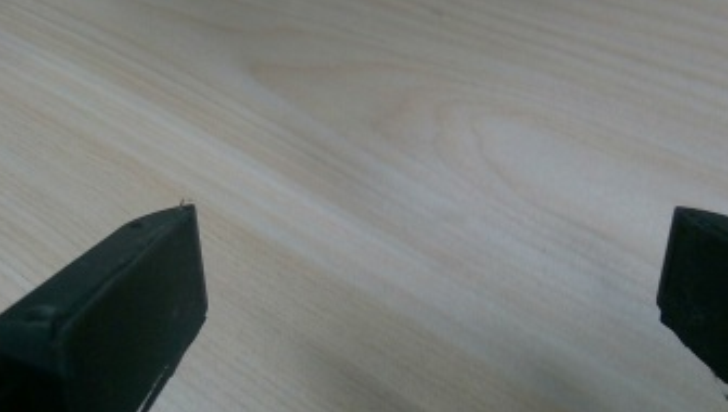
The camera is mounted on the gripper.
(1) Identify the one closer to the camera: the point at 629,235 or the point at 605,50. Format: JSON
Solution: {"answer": "point at 629,235"}
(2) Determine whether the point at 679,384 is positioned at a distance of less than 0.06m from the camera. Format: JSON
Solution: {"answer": false}
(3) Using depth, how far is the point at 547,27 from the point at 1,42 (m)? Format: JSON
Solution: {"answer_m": 0.229}
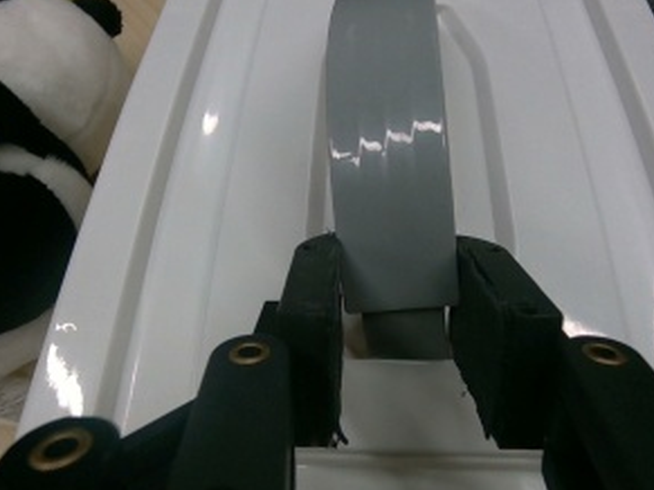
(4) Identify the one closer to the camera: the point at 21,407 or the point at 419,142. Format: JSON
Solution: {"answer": "point at 419,142"}
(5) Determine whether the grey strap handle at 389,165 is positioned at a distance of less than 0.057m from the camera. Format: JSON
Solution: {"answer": false}
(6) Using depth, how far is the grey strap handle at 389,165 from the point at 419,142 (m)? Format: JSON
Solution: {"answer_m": 0.008}
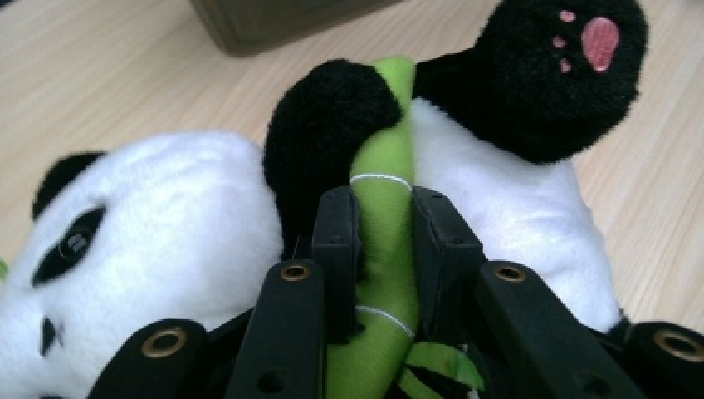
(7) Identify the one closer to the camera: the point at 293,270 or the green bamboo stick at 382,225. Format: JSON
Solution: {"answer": "point at 293,270"}
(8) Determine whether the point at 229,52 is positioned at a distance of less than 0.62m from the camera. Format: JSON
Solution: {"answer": true}
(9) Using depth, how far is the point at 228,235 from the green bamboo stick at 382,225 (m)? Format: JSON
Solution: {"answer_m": 0.050}
